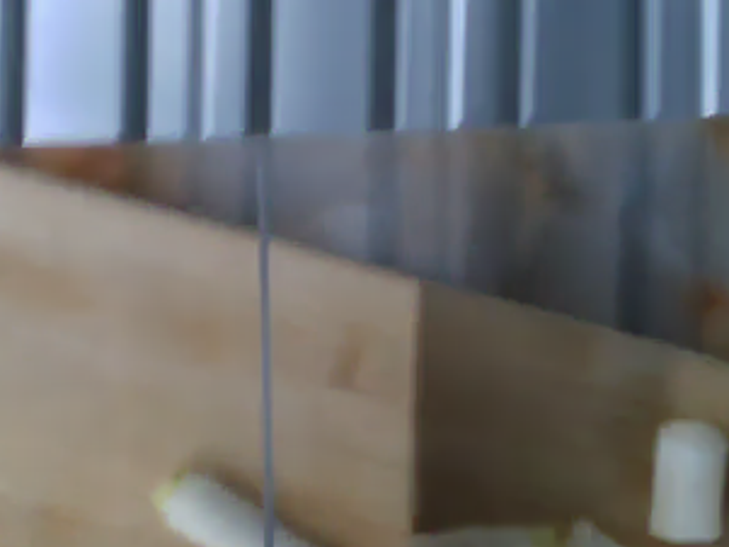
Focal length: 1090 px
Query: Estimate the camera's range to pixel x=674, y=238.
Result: 35.5cm
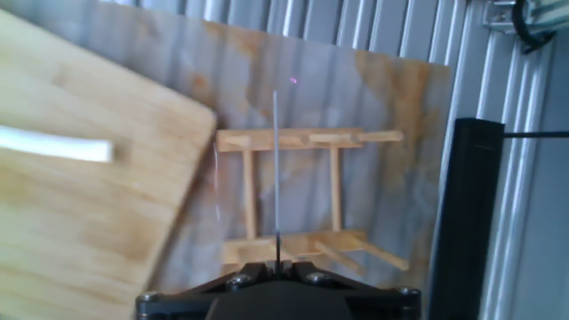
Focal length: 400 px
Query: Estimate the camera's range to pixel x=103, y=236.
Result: 36.8cm
